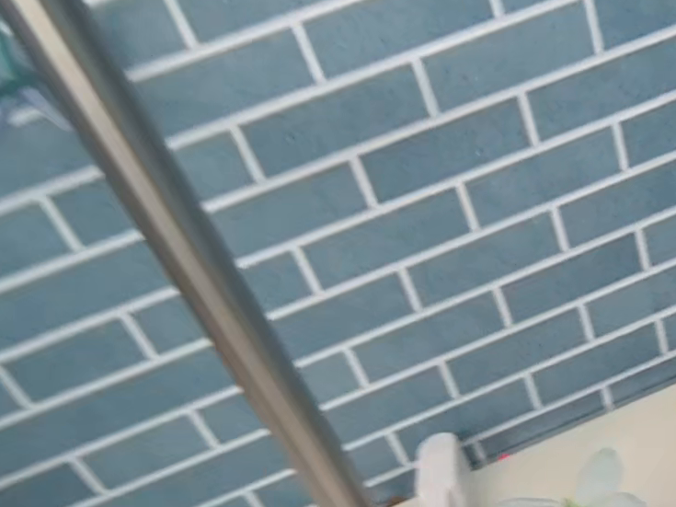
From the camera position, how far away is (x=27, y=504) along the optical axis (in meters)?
0.575

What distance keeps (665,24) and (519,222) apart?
173 mm

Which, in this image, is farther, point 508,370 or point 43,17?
point 508,370

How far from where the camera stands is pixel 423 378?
519mm

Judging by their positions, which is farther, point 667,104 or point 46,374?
point 46,374

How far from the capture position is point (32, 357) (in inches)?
21.11

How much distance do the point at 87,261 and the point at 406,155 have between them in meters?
0.228

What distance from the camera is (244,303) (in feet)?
0.884

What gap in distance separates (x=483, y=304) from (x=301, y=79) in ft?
0.646

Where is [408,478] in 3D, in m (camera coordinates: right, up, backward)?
(0.061, -0.188, -0.551)

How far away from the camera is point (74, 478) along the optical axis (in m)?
0.567

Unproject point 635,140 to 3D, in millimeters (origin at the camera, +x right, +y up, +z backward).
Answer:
(226, 86, -451)

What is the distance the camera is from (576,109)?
0.449 m

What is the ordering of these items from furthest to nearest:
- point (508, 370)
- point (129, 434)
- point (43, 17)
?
point (129, 434) → point (508, 370) → point (43, 17)

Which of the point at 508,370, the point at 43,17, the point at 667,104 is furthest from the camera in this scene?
the point at 508,370

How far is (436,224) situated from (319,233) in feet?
0.278

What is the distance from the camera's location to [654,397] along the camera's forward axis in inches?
18.46

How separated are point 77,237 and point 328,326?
0.169 metres

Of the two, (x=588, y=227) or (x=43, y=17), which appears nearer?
(x=43, y=17)

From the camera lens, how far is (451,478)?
448mm

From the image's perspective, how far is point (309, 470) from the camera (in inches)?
11.41

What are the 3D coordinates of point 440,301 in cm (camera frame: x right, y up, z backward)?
(8.1, -3.5, -49.8)

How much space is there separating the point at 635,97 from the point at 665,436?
0.247 metres
